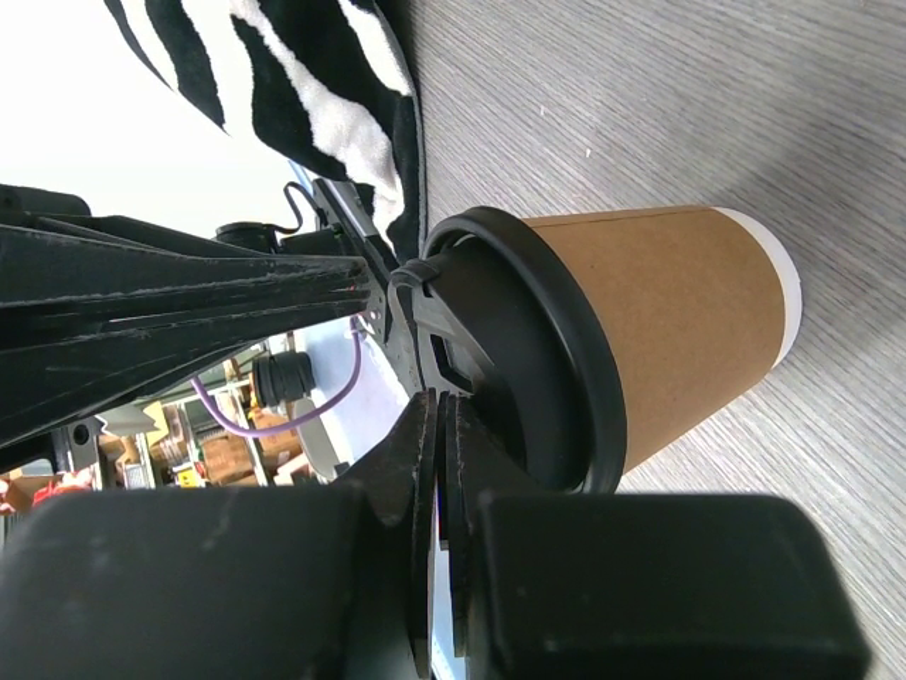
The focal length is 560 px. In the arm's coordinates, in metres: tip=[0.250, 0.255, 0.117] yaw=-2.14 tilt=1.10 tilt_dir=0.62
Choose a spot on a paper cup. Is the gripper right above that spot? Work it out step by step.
Paper cup: at (694, 291)
Going straight down, the gripper lands at: (715, 316)
Error right in the image ≈ 0.024 m, after correcting for the viewing angle (in raw pixels, the point is left of the landing spot)
Error up in the image ≈ 0.031 m
Image right, in the arm's axes = (cos(yaw), sin(yaw)) = (cos(-2.14), sin(-2.14)) = (-0.539, -0.842)
Image up, in the arm's axes = (-sin(yaw), cos(yaw)) = (0.842, -0.539)
Move = error right × image right + error up × image up = 0.024 × (-0.539, -0.842) + 0.031 × (0.842, -0.539) = (0.013, -0.037) m
Goal = tip + move = (0.250, 0.255) + (0.013, -0.037) = (0.263, 0.218) m
Length of the move = √(0.013² + (-0.037)²) = 0.039 m
Lined up (within 0.02 m)? 0.039 ≥ 0.02, so no
